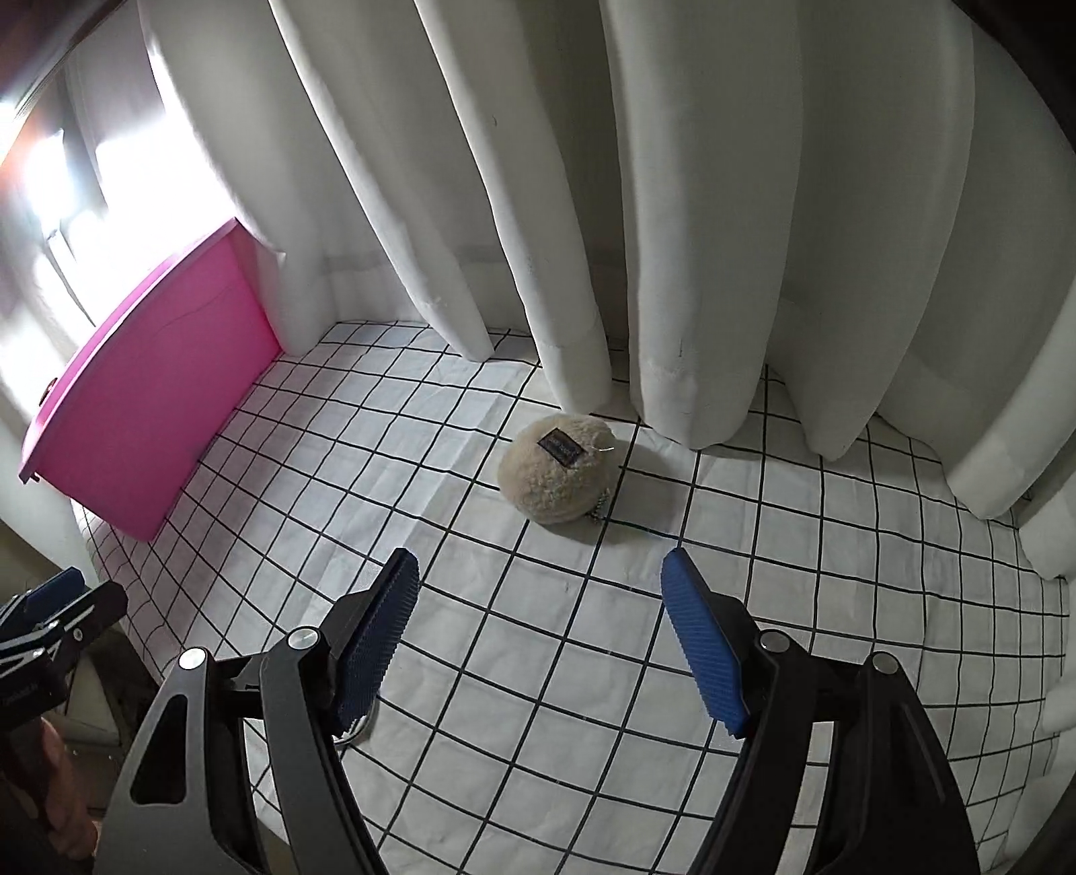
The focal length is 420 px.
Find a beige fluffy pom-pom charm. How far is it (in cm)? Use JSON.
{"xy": [558, 469], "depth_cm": 23.2}
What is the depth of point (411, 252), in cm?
26.5
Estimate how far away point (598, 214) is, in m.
0.261
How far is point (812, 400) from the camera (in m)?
0.240
